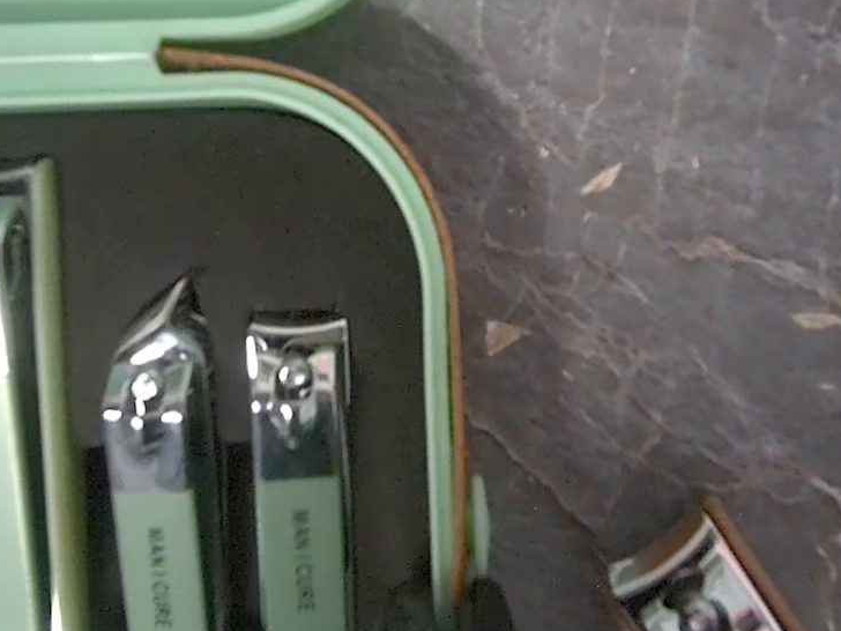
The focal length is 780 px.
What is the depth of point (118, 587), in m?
0.097
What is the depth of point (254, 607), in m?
0.097
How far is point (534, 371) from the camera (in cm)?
10.9
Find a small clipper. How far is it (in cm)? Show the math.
Pixel: (296, 349)
Endpoints: (258, 538), (347, 533)
Size in pixels = √((347 - 258)² + (538 - 533)²) = 89 px
Real size ≈ 1.1 cm
Distance = focal length · real size / size in pixels = 780 · 1.1 / 89 = 9.6 cm
